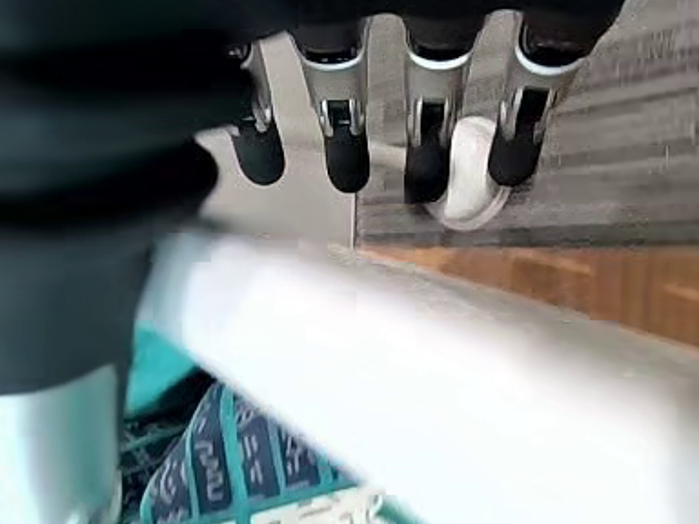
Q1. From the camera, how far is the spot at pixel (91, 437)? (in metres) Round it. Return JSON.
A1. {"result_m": 0.09}

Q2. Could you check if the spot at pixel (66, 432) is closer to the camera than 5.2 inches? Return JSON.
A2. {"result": true}

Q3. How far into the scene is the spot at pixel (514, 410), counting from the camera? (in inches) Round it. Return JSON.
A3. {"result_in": 2}

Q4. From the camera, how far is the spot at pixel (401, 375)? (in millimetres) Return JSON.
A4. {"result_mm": 65}

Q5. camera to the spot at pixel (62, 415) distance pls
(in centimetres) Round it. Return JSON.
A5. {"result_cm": 9}

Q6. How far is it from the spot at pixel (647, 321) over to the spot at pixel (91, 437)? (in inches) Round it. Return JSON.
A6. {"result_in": 5}

